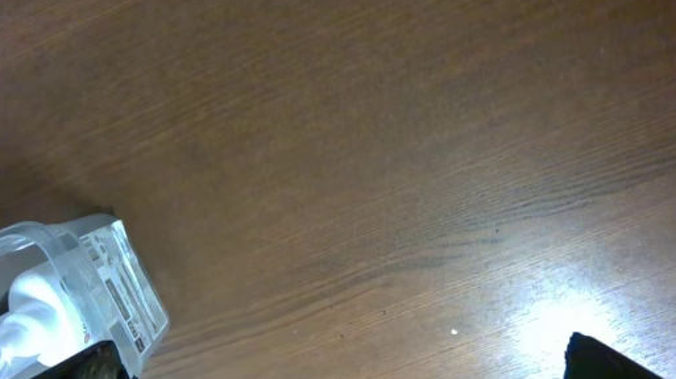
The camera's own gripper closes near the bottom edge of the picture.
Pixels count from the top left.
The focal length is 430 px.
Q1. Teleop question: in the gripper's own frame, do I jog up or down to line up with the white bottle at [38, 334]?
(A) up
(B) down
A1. (B) down

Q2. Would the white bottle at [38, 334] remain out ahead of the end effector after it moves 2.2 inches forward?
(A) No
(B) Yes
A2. (B) Yes

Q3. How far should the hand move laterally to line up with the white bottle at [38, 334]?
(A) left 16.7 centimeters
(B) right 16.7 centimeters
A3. (A) left 16.7 centimeters

